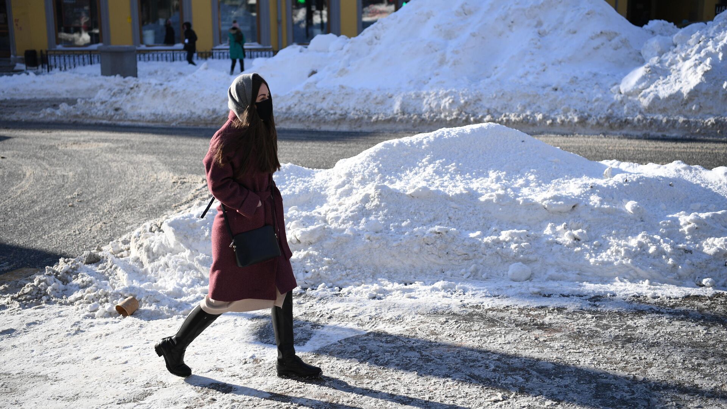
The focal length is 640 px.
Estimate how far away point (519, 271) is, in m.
5.016
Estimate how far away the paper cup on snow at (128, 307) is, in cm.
464.8
